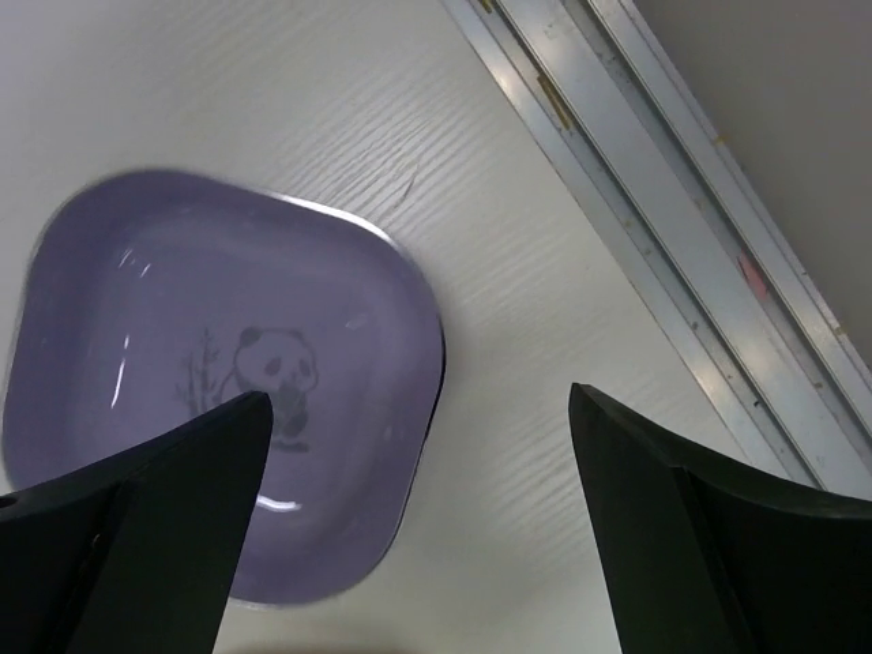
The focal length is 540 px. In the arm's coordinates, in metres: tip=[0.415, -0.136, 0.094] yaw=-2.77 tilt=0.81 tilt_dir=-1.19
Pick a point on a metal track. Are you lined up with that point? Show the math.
Metal track: at (604, 102)
Spot straight below the gripper: (428, 367)
Offset right in the image ≈ 0.070 m
Offset up in the image ≈ 0.104 m
Image right, in the arm's axes = (cos(yaw), sin(yaw)) = (cos(-2.77), sin(-2.77)) = (-0.932, -0.363)
Image up, in the arm's axes = (-sin(yaw), cos(yaw)) = (0.363, -0.932)
Move = offset right × image right + offset up × image up = 0.070 × (-0.932, -0.363) + 0.104 × (0.363, -0.932) = (-0.027, -0.122) m
Goal = tip + move = (0.415, -0.136) + (-0.027, -0.122) = (0.388, -0.258) m
Distance to move = √((-0.027)² + (-0.122)²) = 0.125 m
Lined up (within 0.02 m)? 0.125 ≥ 0.02, so no
